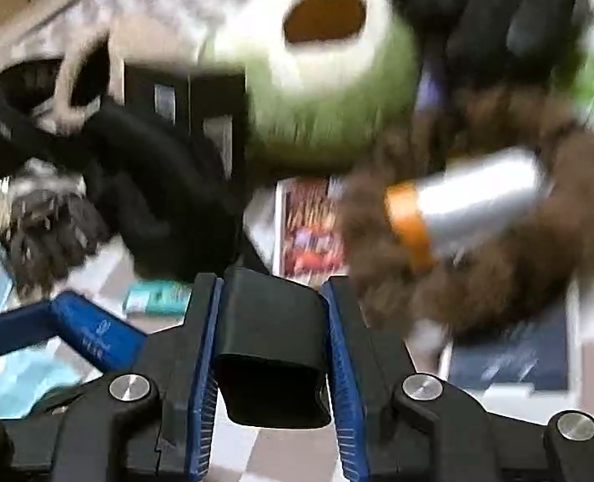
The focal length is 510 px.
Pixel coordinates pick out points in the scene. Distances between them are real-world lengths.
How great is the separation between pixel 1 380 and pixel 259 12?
29.6 centimetres

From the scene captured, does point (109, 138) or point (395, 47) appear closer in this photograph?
point (395, 47)

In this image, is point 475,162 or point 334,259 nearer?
point 334,259

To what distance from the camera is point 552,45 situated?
256 millimetres

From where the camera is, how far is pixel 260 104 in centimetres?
30.6

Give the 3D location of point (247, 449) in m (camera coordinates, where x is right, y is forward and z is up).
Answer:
(-0.021, 0.219, -0.095)

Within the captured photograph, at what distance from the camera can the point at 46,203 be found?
1.117ft

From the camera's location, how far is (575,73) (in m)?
0.285

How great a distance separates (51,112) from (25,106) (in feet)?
0.103

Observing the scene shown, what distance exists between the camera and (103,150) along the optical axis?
35.5 centimetres

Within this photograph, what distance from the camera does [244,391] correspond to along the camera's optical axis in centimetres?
10.6

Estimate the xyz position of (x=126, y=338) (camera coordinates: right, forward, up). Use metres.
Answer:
(-0.056, 0.164, -0.034)

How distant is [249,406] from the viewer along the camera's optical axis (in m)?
0.107

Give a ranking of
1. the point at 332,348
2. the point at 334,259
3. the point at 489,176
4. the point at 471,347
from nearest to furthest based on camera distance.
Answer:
1. the point at 332,348
2. the point at 471,347
3. the point at 489,176
4. the point at 334,259

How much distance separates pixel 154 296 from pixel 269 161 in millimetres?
115

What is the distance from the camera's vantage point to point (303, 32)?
1.026 ft

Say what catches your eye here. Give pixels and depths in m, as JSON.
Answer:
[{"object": "black block", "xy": [273, 349], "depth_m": 0.099}]

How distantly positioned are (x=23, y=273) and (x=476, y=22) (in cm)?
34.3
